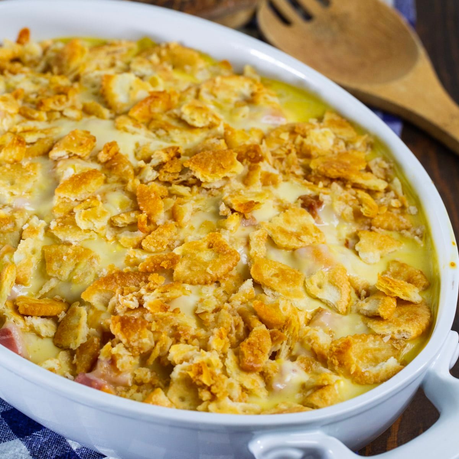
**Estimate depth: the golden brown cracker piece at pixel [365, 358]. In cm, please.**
Around 49.0 centimeters.

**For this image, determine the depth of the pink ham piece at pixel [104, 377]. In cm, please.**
The camera is 47.0 centimeters from the pink ham piece at pixel [104, 377].

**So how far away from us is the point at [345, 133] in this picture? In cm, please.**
About 61.5 centimeters.

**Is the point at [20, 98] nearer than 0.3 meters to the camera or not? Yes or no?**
No

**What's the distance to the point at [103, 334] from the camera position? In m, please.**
About 0.492 meters.

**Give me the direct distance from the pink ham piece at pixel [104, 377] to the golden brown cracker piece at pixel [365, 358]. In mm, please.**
About 129 millimeters, straight-line.

